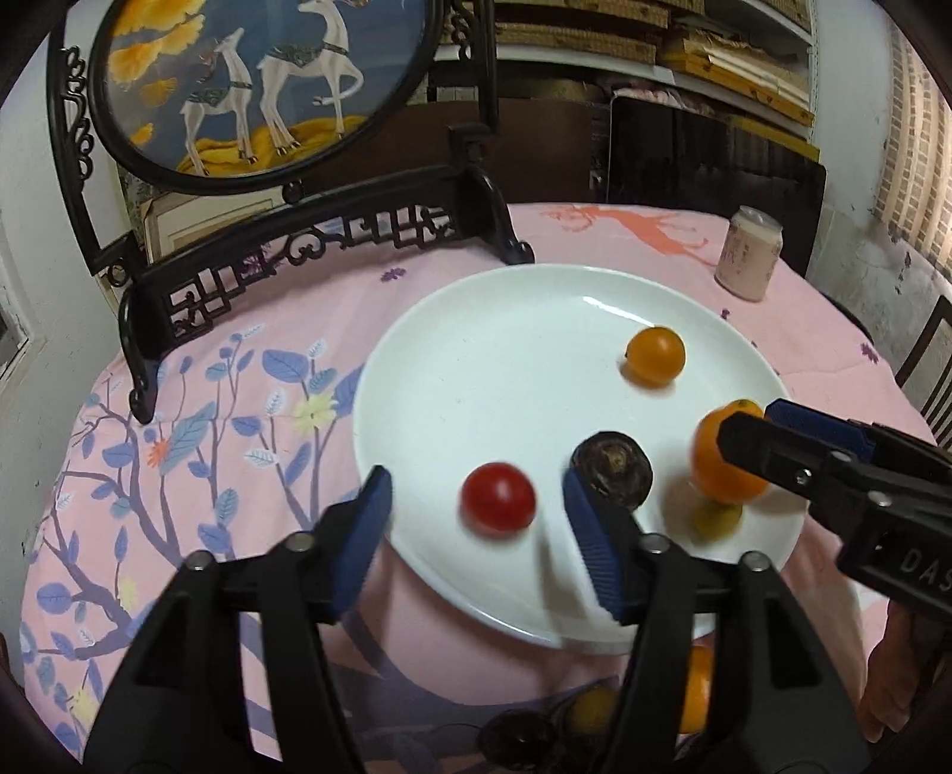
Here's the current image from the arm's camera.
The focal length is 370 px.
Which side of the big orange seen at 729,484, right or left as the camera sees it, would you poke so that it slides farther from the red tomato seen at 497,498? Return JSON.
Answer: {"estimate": "left"}
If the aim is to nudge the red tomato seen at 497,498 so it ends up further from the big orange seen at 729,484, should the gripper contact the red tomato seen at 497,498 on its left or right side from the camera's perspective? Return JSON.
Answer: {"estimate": "right"}
